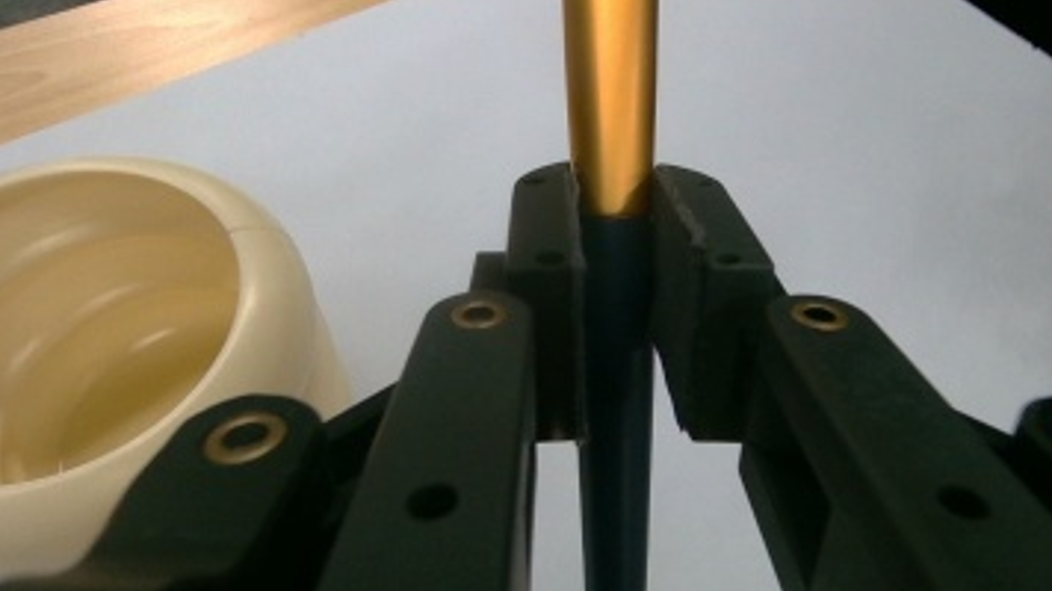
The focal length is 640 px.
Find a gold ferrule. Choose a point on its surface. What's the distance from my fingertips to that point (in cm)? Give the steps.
Where the fingertips would meet: at (604, 253), depth ~ 10.8 cm
Gold ferrule: at (613, 122), depth ~ 10.1 cm
Ahead = object depth - fingertip depth = 10.1 - 10.8 = -0.7 cm
Right of the fingertips ~ 0.1 cm
Down from the fingertips ~ -2.0 cm
Straight-line distance = sqrt(ahead**2 + right**2 + down**2) = sqrt((-0.7)**2 + 0.1**2 + (-2.0)**2) = 2.1 cm
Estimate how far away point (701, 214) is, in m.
0.095
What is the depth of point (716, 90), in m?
0.357
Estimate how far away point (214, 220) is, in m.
0.164
